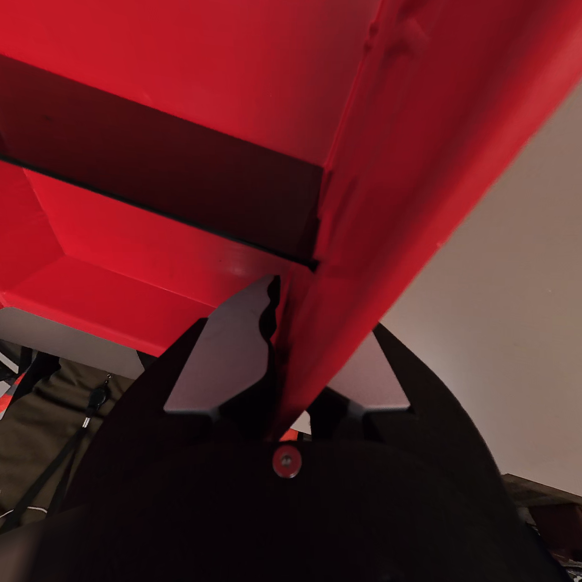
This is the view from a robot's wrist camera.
Work out how far the red bin located at (393, 220) is from the surface at (84, 169). (in cm) Just the number.

9.3

Between the surface at (528, 516) and the surface at (420, 293), how far is it, in cm? Just the number.

337.6

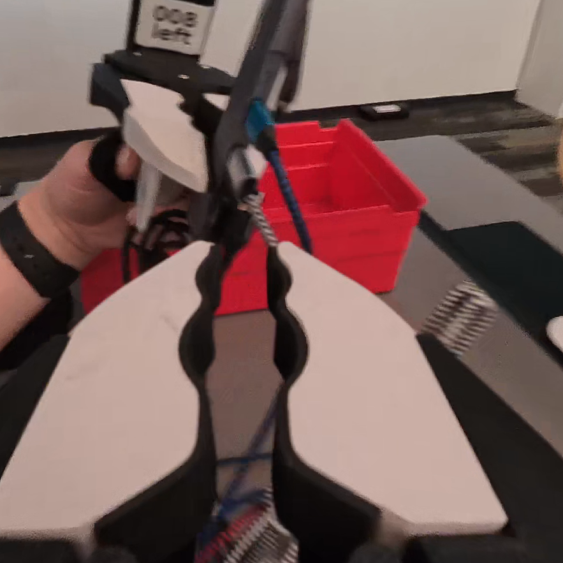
Work out how far the surface at (178, 172) is from the surface at (407, 542). (in cm) Just the number.

15.9

Between the surface at (426, 57) and the surface at (510, 399), how far is it, in cm? Just the number.

315.7

